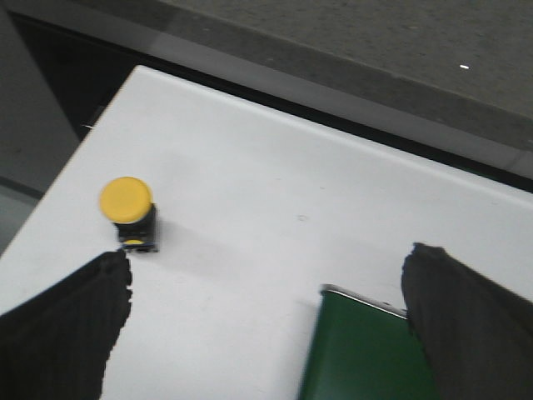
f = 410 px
Edge to edge, the yellow button at pixel (127, 196) spans 36 mm.
